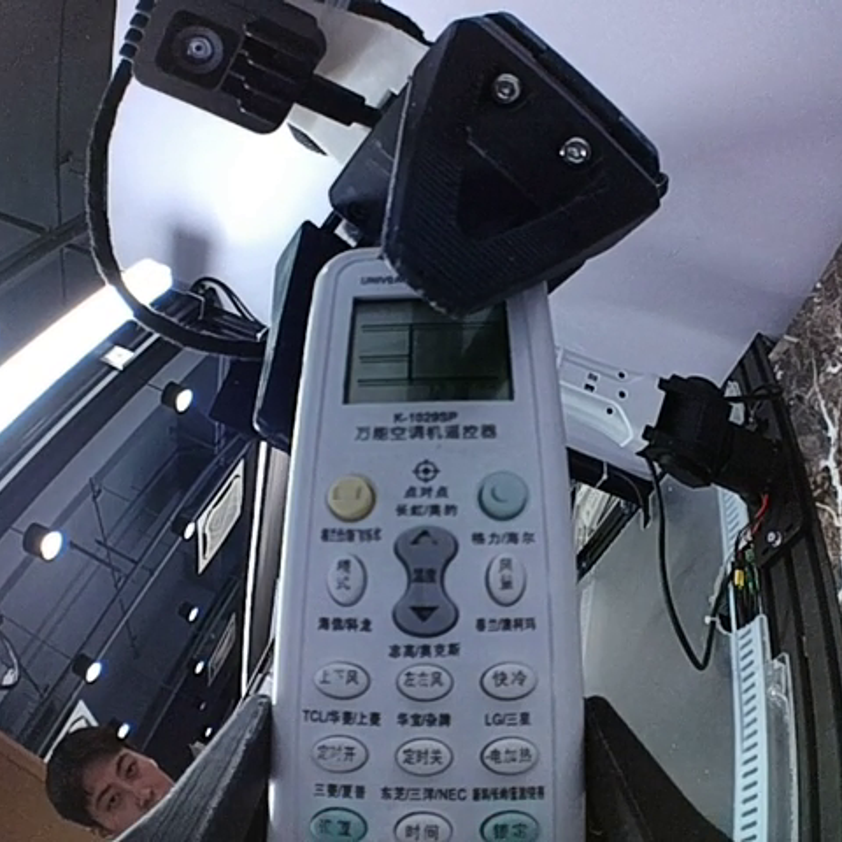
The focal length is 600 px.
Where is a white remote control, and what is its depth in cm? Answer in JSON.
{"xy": [428, 718], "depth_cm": 8.2}
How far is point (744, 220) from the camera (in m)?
0.577
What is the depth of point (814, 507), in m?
0.434
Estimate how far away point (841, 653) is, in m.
0.329
